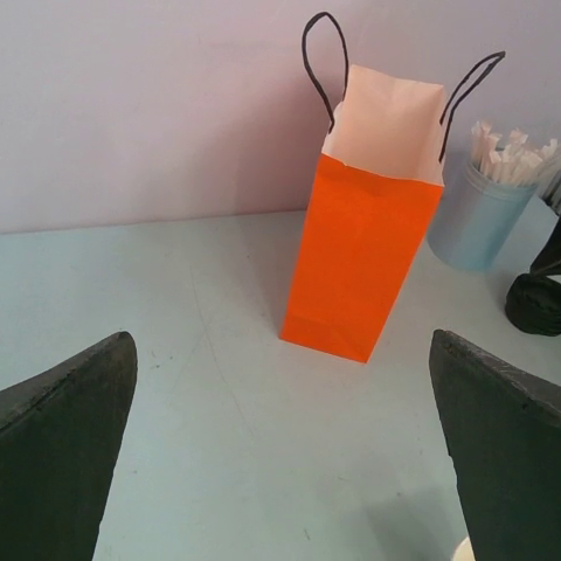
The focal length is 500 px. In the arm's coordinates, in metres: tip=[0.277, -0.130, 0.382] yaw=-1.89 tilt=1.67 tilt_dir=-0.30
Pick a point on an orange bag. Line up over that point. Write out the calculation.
Orange bag: at (373, 192)
Spot straight below the gripper: below the picture
Gap right in the picture ≈ 0.096 m
Gap up in the picture ≈ 0.273 m
Picture right, in the arm's axes = (cos(yaw), sin(yaw)) = (cos(-1.89), sin(-1.89)) = (-0.314, -0.949)
Picture up, in the arm's axes = (-sin(yaw), cos(yaw)) = (0.949, -0.314)
Move = gap right × picture right + gap up × picture up = 0.096 × (-0.314, -0.949) + 0.273 × (0.949, -0.314) = (0.229, -0.177) m
Target = tip + move = (0.277, -0.130) + (0.229, -0.177) = (0.506, -0.307) m
Distance to move = √(0.229² + (-0.177)²) = 0.289 m
Lined up already (within 0.02 m)? 0.289 ≥ 0.02, so no
